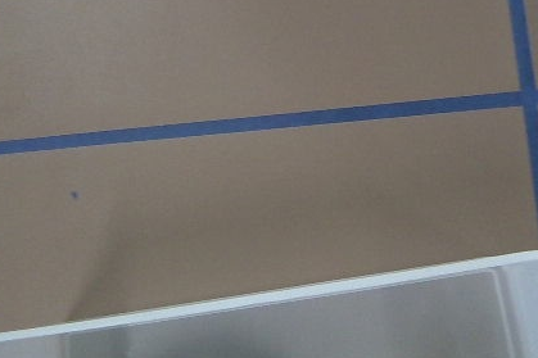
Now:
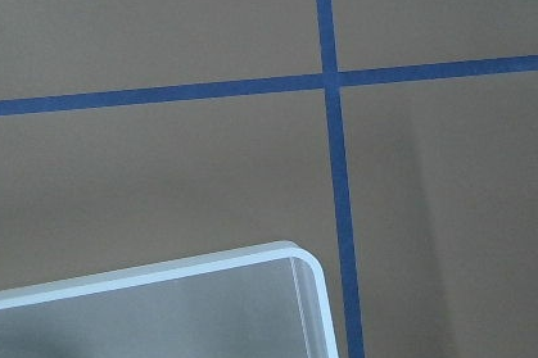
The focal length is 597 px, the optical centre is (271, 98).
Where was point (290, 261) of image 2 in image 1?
[496, 274]
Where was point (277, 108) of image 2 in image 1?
[474, 125]
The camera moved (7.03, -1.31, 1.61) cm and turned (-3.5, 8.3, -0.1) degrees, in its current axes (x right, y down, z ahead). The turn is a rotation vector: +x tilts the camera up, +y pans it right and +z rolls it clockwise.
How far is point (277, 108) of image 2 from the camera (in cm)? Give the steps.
Match in image 1: (474, 125)
Lens distortion: small
Without the rotation = (474, 125) rotated by (3.5, -8.3, 0.1) degrees = (381, 88)
Shift in x = 381 - 277 = 104 px
Pixels from centre = 381 - 271 = 110 px
Depth = (focal length * move right - pixels from centre * move ahead) / shift = (597 * 7.03 - 110 * 1.61) / 104 = (4196.91 - 177.1) / 104 = 4019.81 / 104 = 38.7 cm
